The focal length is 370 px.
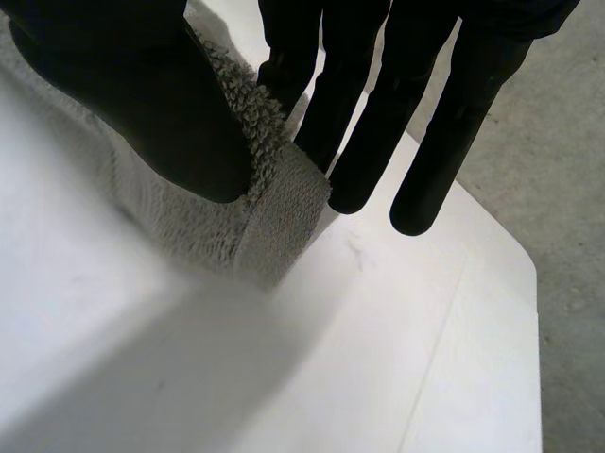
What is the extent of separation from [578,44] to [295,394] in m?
0.592

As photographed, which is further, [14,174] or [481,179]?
[481,179]

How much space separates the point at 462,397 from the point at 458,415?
19mm

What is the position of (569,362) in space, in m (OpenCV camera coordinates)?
(0.492, 0.254, 0.671)

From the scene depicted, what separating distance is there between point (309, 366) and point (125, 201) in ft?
0.528

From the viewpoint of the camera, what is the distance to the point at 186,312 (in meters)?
0.218

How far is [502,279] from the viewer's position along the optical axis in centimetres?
49.5

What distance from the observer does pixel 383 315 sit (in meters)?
0.312

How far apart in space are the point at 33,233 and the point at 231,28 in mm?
407

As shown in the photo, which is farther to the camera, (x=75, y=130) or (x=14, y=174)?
(x=75, y=130)

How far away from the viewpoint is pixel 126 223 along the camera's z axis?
0.761 ft

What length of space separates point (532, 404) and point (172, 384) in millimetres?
343

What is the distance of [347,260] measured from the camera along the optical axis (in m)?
0.331

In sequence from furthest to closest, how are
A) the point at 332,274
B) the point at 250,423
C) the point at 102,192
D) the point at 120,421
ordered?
the point at 332,274, the point at 102,192, the point at 250,423, the point at 120,421

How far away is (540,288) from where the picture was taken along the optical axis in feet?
2.125

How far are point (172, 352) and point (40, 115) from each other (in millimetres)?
182

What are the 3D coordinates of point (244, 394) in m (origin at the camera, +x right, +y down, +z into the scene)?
(-0.031, 0.096, 0.208)

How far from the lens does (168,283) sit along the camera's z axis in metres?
0.223

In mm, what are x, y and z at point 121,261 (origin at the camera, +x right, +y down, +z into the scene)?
(-103, 22, 214)

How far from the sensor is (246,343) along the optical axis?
22.8cm

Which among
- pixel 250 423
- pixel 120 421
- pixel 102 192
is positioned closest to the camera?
pixel 120 421

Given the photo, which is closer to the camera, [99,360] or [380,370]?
[99,360]

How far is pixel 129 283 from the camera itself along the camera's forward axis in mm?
210
